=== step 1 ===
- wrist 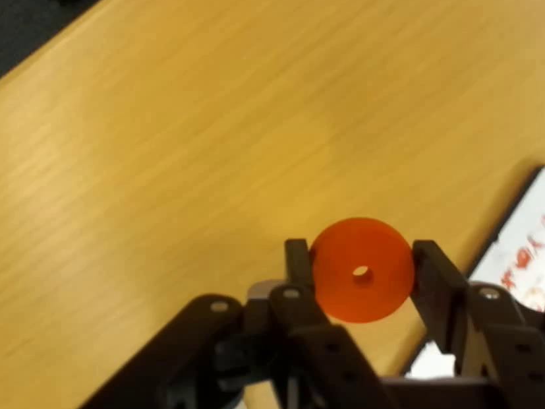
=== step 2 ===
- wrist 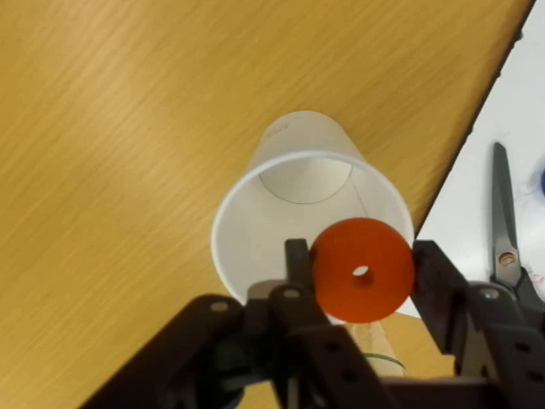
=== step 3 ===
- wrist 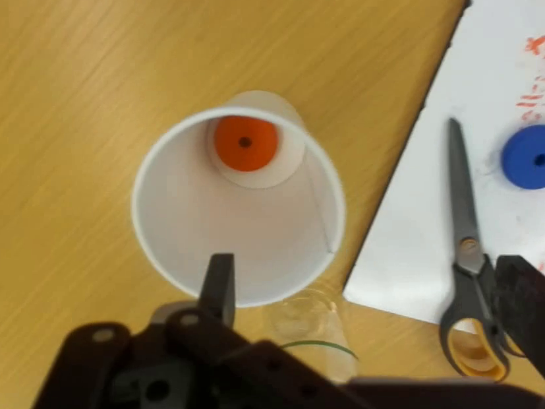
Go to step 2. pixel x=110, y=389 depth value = 9.1 cm
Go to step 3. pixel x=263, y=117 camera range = 18.2 cm
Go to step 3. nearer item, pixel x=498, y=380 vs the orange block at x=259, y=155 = the orange block at x=259, y=155
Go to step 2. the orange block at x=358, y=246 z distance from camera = 16.4 cm
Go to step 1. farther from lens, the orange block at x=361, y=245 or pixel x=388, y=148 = pixel x=388, y=148
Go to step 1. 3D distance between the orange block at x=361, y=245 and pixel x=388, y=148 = 7.7 cm
